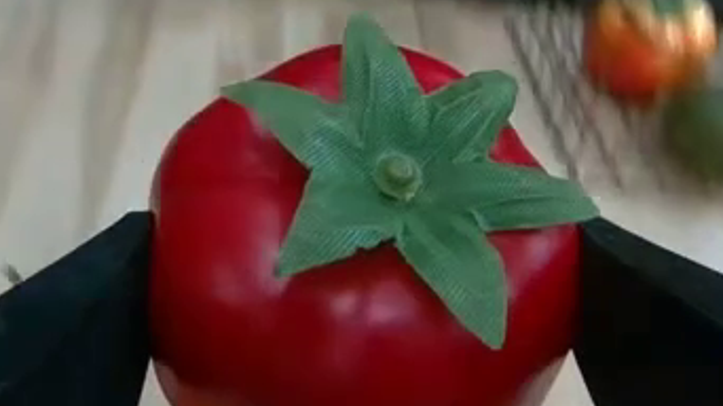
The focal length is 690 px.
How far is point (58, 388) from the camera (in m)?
0.07
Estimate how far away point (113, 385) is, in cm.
8.4
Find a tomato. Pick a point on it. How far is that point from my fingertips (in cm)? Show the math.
Where the fingertips would meet: at (378, 251), depth ~ 10.9 cm
Tomato: at (335, 381), depth ~ 7.9 cm
Ahead = object depth - fingertip depth = 7.9 - 10.9 = -3.0 cm
Right of the fingertips ~ -0.8 cm
Down from the fingertips ~ 1.0 cm
Straight-line distance = sqrt(ahead**2 + right**2 + down**2) = sqrt((-3.0)**2 + (-0.8)**2 + 1.0**2) = 3.3 cm
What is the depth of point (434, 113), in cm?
9.4
